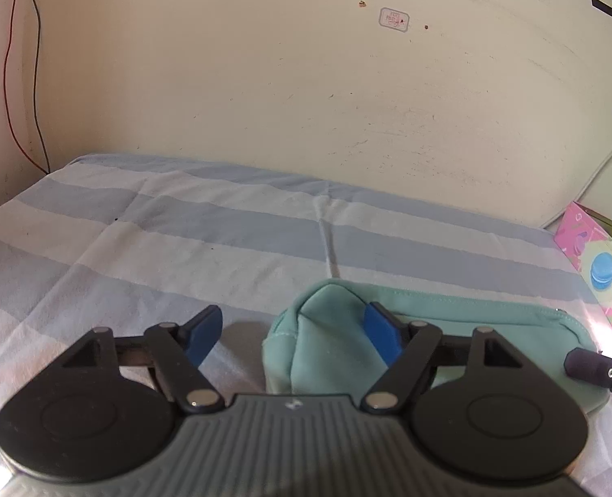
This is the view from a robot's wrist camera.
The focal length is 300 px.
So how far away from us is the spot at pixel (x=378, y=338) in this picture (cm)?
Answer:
Roughly 11.9 cm.
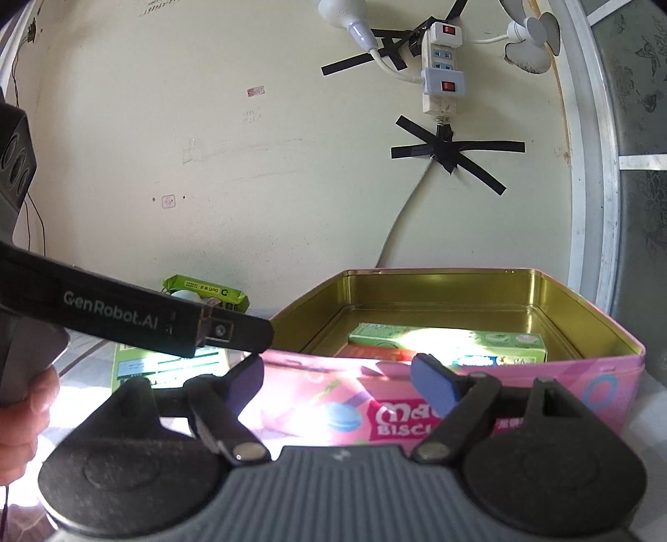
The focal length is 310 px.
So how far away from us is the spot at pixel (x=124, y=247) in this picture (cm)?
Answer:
Roughly 53.2 cm.
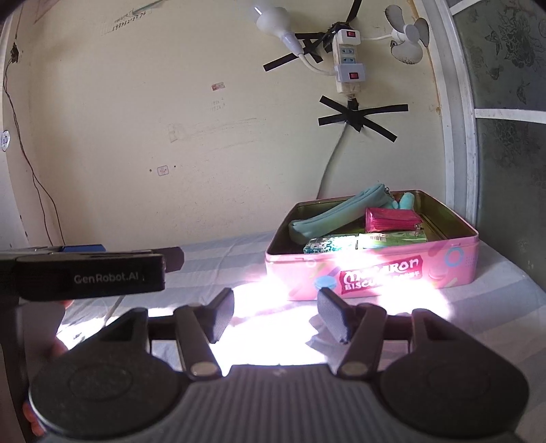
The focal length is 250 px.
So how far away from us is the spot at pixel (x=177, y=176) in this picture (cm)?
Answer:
Roughly 61.7 cm.
